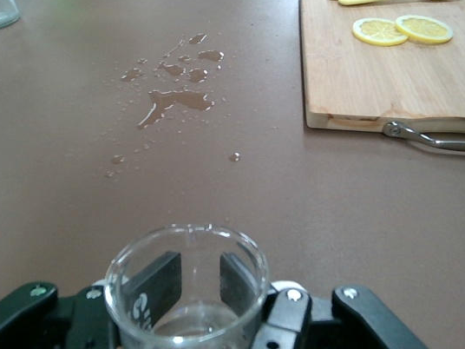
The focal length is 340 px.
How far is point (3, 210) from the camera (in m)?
0.237
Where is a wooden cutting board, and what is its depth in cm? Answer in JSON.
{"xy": [442, 88], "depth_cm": 28.4}
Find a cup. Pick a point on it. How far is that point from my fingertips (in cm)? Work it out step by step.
Where the fingertips would meet: pixel (203, 264), depth ~ 16.4 cm
Cup: pixel (187, 284), depth ~ 14.5 cm
Ahead = object depth - fingertip depth = 14.5 - 16.4 = -1.9 cm
Right of the fingertips ~ -0.6 cm
Down from the fingertips ~ 0.2 cm
Distance = sqrt(ahead**2 + right**2 + down**2) = sqrt((-1.9)**2 + (-0.6)**2 + 0.2**2) = 2.0 cm
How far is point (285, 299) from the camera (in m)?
0.104
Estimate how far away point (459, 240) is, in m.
0.201
